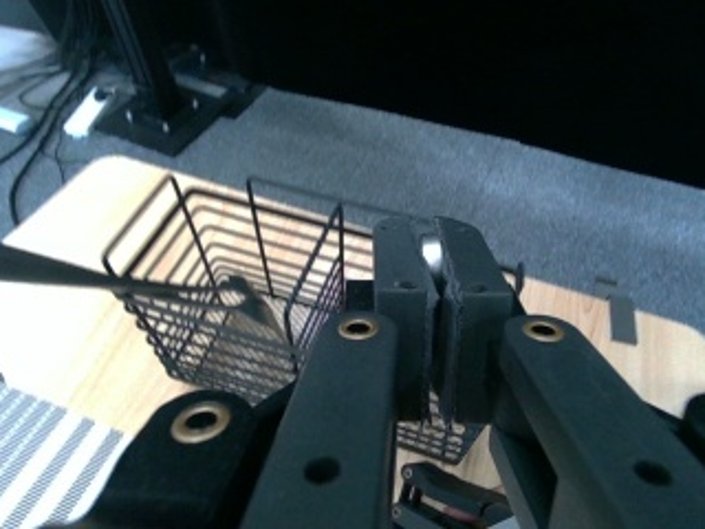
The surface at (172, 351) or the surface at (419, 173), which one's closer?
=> The surface at (172, 351)
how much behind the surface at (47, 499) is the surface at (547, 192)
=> 39.6 inches
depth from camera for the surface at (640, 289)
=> 44.0 inches
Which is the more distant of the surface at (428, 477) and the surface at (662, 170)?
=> The surface at (662, 170)
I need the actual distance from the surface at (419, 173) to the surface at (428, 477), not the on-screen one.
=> 46.6 inches
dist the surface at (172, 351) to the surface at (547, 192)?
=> 47.8 inches
